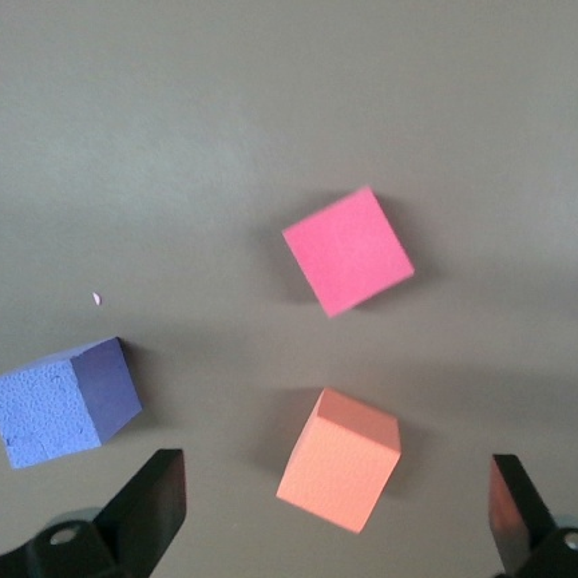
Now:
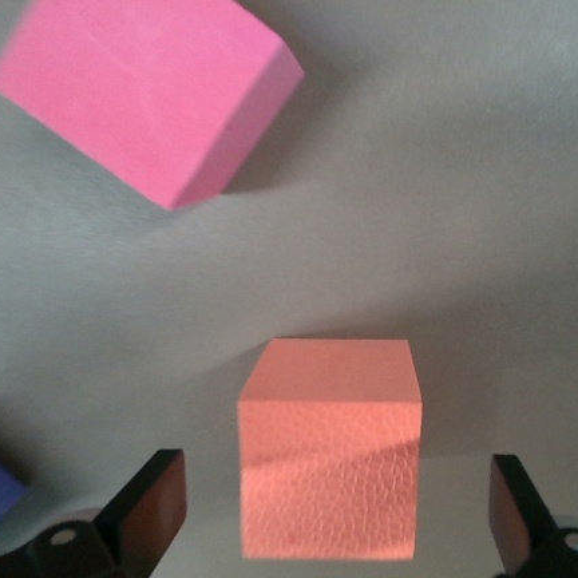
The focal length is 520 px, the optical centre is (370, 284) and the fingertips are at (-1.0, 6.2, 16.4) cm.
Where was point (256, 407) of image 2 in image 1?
[321, 422]
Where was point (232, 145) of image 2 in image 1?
[369, 297]
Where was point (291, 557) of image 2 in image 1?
[300, 506]
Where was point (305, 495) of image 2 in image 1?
[323, 477]
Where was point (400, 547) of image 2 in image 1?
[356, 523]
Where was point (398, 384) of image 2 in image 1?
[389, 439]
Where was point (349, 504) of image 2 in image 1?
[342, 490]
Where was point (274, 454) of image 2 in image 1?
[318, 449]
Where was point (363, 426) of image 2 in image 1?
[367, 453]
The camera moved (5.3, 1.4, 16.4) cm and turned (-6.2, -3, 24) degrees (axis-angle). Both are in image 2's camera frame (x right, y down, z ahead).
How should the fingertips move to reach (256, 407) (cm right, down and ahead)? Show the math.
Match in image 1: (321, 422)
Lens distortion: small
Corrected for the turn = (321, 422) rotated by (6.2, 3, -24) degrees = (396, 367)
Disparity in x = 396 - 256 = 140 px
Pixels from centre = 396 - 370 = 26 px
Depth = (focal length * move right - pixels from centre * move ahead) / disparity = (520 * 5.3 - 26 * 16.4) / 140 = (2756 - 426.4) / 140 = 2329.6 / 140 = 16.6 cm
Right of the camera = (x - centre x) * depth / focal length = (256 - 370) * 16.6 / 520 = -3.6 cm
Down from the camera = (y - centre y) * depth / focal length = (407 - 284) * 16.6 / 520 = 3.9 cm
From the fingertips = (right, down, depth) - fingertips = (-3.6, 3.9, 16.6) - (-1.0, 6.2, 16.4) = (-2.6, -2.3, 0.2) cm
Would closing now pinch that exact spot? no
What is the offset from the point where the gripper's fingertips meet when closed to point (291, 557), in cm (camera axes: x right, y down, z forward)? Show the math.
Match in image 1: (300, 506)
Lens distortion: small
Corrected for the turn = (300, 506) rotated by (6.2, 3, -24) degrees = (410, 447)
Disparity in x = 410 - 291 = 119 px
Pixels from centre = 410 - 370 = 40 px
Depth = (focal length * move right - pixels from centre * move ahead) / disparity = (520 * 5.3 - 40 * 16.4) / 119 = (2756 - 656) / 119 = 2100 / 119 = 17.6 cm
Right of the camera = (x - centre x) * depth / focal length = (291 - 370) * 17.6 / 520 = -2.7 cm
Down from the camera = (y - centre y) * depth / focal length = (557 - 284) * 17.6 / 520 = 9.2 cm
From the fingertips = (right, down, depth) - fingertips = (-2.7, 9.2, 17.6) - (-1.0, 6.2, 16.4) = (-1.7, 3.0, 1.2) cm
Would closing now pinch that exact spot? no
